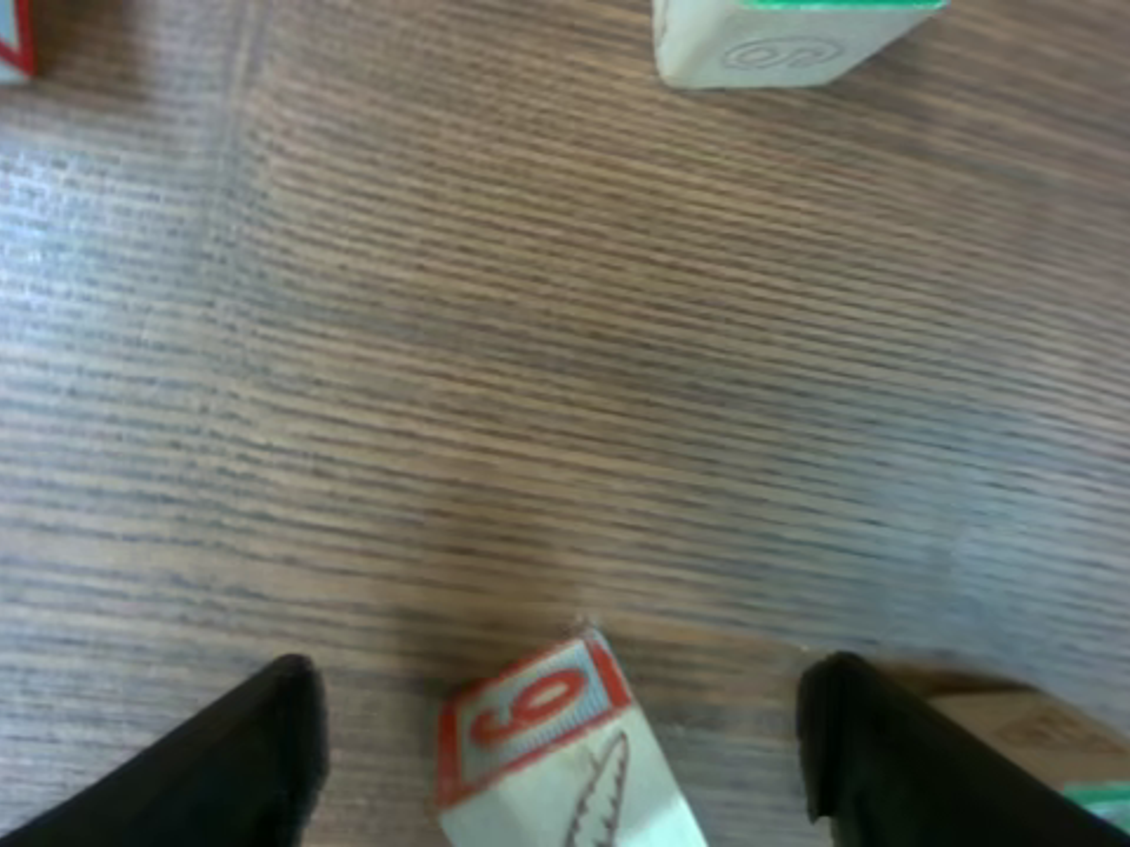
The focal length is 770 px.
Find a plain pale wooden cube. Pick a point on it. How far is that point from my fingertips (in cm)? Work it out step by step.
Where the fingertips would meet: pixel (570, 695), depth: about 9.5 cm
Plain pale wooden cube: pixel (728, 43), depth: about 11.2 cm
Ahead = object depth - fingertip depth = 11.2 - 9.5 = 1.7 cm
Right of the fingertips: about 2.3 cm
Down from the fingertips: about -9.0 cm
Total distance = sqrt(ahead^2 + right^2 + down^2) = sqrt(1.7^2 + 2.3^2 + (-9.0)^2) = 9.4 cm
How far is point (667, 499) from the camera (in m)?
0.13
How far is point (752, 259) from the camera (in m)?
0.13
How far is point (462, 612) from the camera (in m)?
0.13
